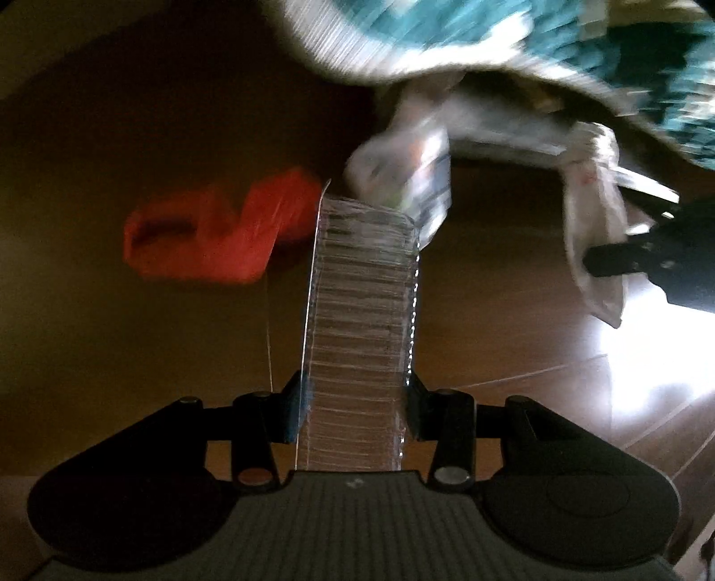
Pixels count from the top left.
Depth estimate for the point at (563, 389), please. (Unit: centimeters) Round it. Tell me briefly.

From the viewpoint of this photo, the point at (563, 389) is 30 cm away.

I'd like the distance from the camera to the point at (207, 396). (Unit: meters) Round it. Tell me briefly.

Seen from the camera, the point at (207, 396) lies at a depth of 0.25 m.

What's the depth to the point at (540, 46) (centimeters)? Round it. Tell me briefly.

Looking through the camera, the point at (540, 46) is about 11 cm away.

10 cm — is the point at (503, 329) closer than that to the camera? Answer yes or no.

No

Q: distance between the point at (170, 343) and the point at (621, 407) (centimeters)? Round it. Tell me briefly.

The point at (170, 343) and the point at (621, 407) are 53 cm apart.

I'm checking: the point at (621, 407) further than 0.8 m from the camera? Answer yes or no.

No

